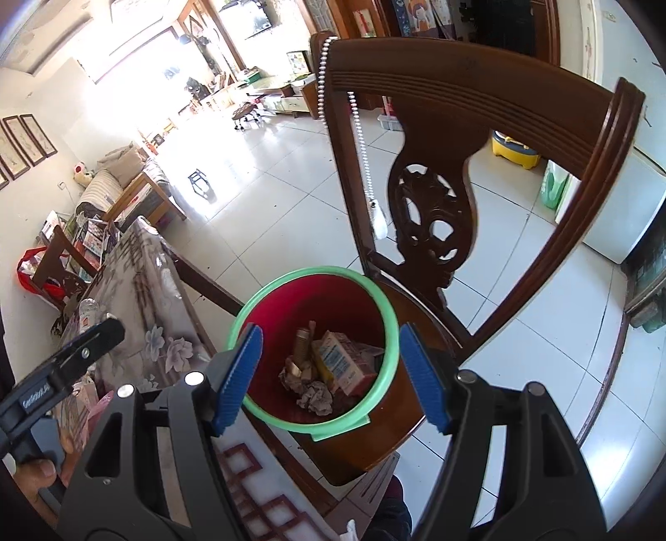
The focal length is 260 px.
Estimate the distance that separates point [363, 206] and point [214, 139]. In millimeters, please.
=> 3389
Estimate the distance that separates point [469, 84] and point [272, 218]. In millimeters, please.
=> 1493
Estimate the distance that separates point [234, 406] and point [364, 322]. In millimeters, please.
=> 386
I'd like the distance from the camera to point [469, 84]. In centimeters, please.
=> 17.5
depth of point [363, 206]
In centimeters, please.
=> 50.8
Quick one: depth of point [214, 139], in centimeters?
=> 299.7
